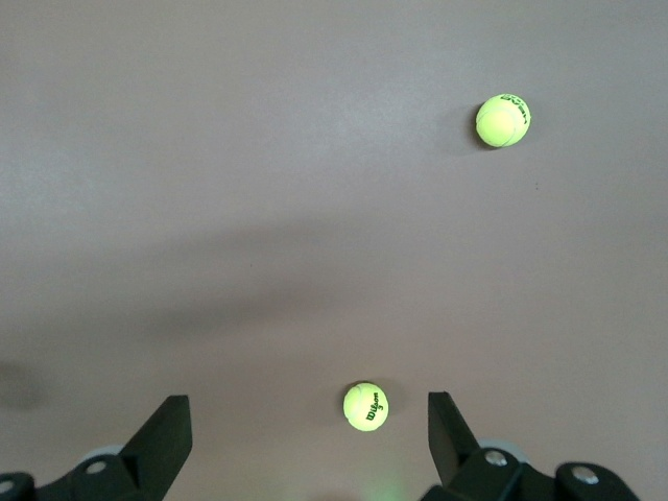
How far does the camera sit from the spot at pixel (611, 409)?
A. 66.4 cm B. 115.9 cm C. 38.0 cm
A
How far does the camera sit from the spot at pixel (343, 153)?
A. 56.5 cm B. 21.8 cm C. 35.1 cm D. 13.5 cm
A
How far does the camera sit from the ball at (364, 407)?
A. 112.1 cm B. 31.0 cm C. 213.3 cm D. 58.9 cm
D
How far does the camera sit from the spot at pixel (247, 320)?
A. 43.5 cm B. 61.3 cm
B
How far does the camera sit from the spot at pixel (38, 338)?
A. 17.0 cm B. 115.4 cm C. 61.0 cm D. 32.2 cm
C
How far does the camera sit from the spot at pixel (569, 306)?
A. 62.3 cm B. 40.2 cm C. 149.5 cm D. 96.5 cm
A
